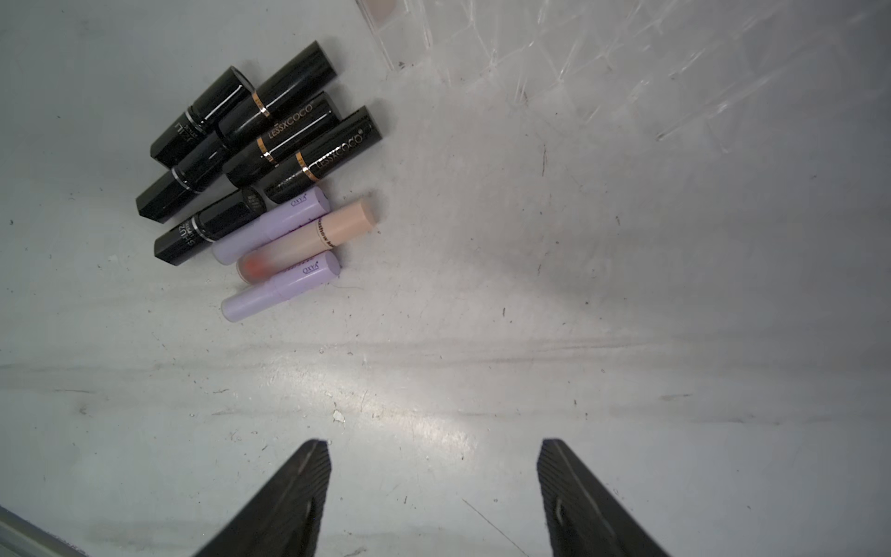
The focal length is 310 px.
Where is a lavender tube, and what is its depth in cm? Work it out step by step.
Location: (313, 271)
Endpoints: (222, 313), (337, 261)
Apparent size = √((337 − 222)² + (313 − 261)²) = 126 px
Physical size ≈ 8.5 cm
Depth = focal length × physical size ÷ apparent size = 310 × 8.5 ÷ 126 = 20.9 cm
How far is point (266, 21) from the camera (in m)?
0.208
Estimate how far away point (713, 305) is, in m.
0.174
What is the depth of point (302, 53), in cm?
18.9
